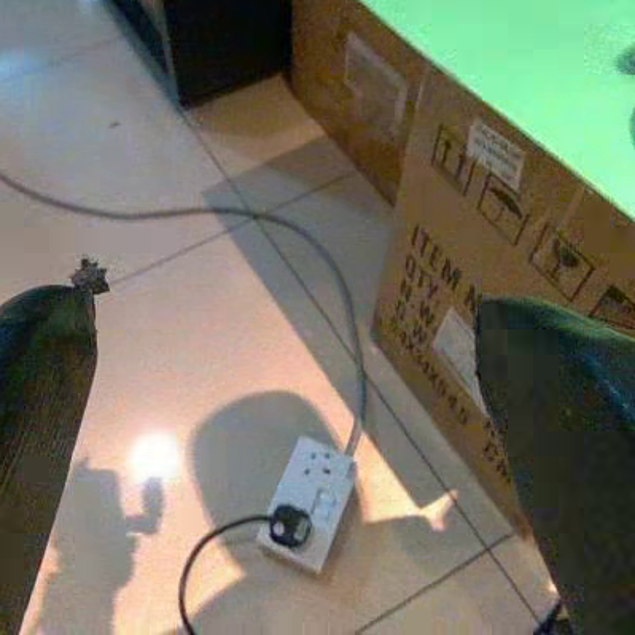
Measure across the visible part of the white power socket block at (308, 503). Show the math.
Real span ≈ 7.7 cm
Endpoints: (276, 490), (342, 518)
Span in pixels = √((342 − 276)² + (518 − 490)²) = 72 px
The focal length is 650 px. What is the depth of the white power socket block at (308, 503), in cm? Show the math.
Depth = focal length × real span ÷ span in pixels = 650 × 7.7 ÷ 72 = 69.5 cm
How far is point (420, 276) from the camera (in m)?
0.678
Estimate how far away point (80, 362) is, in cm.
9.8
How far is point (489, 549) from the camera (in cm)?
71.7
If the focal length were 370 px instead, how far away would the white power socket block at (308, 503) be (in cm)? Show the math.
Depth = focal length × real span ÷ span in pixels = 370 × 7.7 ÷ 72 = 39.6 cm
